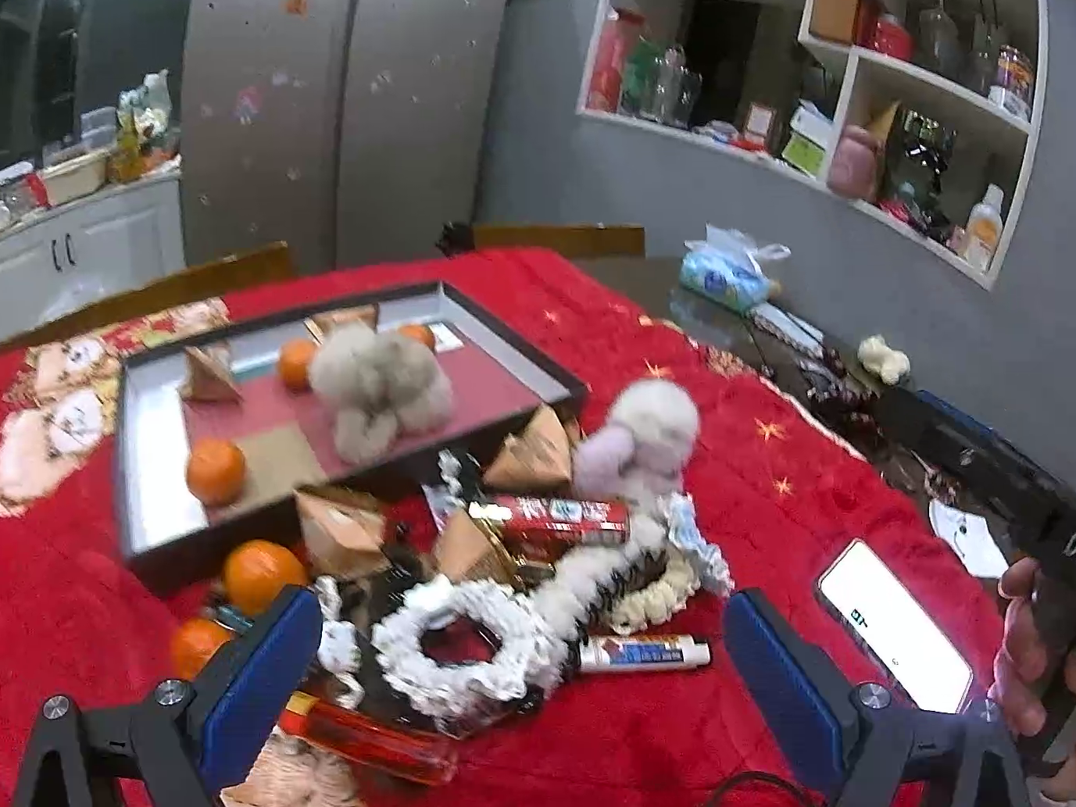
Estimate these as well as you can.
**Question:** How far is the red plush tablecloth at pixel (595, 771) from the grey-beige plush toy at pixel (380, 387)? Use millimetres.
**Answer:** Around 245 millimetres, point to point.

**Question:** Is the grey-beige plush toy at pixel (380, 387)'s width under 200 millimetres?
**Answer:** yep

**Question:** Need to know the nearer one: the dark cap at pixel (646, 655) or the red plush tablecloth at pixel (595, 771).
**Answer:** It's the red plush tablecloth.

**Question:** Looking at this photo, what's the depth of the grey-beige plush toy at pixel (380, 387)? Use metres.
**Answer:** It's about 0.288 metres away.

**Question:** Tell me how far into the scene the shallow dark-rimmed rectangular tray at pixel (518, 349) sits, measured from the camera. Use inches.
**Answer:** The camera is 15.2 inches from the shallow dark-rimmed rectangular tray at pixel (518, 349).

